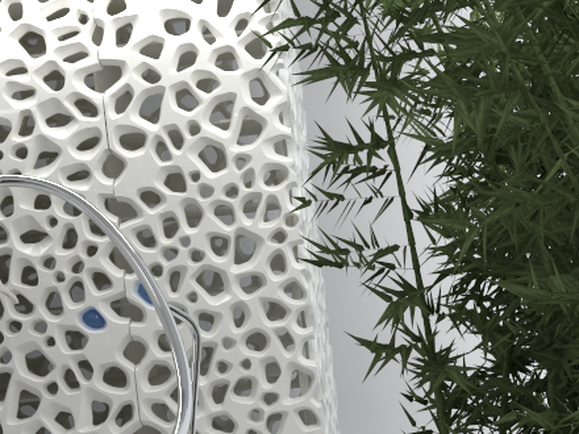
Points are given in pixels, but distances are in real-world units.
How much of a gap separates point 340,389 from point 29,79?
339cm

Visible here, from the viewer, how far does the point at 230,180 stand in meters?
6.40

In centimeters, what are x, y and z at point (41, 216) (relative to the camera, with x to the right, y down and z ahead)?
(-135, 0, 650)

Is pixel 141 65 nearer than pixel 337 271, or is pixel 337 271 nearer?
pixel 141 65

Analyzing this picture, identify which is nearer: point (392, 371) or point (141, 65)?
point (141, 65)

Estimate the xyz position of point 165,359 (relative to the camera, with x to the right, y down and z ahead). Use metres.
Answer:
(-0.68, 0.78, 6.41)

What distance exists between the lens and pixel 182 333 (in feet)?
21.0

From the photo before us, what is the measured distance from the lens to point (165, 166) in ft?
21.1

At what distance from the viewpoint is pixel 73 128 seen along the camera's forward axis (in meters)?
6.51

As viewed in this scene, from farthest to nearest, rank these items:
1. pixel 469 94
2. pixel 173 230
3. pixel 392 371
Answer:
pixel 392 371, pixel 173 230, pixel 469 94

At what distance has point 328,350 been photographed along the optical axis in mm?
7300

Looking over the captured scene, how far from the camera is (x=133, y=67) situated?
647 cm

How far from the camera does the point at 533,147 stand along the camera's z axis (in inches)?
129

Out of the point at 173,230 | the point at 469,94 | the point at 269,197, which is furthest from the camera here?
the point at 173,230

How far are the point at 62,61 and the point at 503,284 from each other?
16.9 ft

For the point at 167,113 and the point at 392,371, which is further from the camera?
the point at 392,371

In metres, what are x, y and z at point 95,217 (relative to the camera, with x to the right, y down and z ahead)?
(-0.90, 0.01, 5.53)

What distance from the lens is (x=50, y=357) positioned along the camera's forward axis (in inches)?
255

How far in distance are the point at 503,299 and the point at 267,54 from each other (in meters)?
3.53

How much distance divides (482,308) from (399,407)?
5.37m

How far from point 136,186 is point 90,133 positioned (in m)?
0.39

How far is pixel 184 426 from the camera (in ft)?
15.2

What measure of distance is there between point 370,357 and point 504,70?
7.17 m
